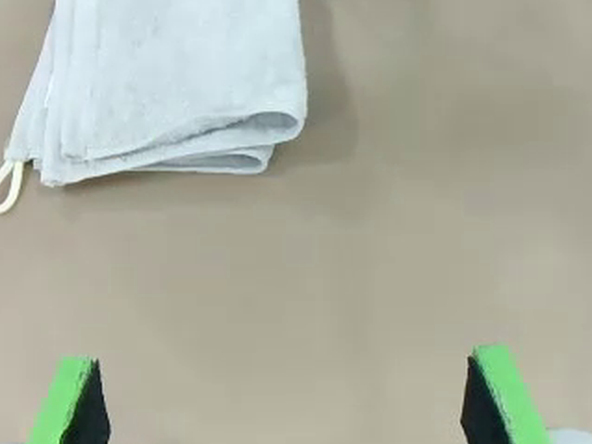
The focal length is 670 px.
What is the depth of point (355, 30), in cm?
47.2
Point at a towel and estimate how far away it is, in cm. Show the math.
Position in the image: (171, 67)
Opposite edges: (27, 92), (300, 50)
Span in pixels = sqrt((300 - 27)^2 + (92 - 50)^2) = 276 px
Actual span ≈ 19.4 cm
Depth = focal length * actual span / span in pixels = 670 * 19.4 / 276 = 47.1 cm
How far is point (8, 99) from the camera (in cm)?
44.7
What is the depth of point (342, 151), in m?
0.42
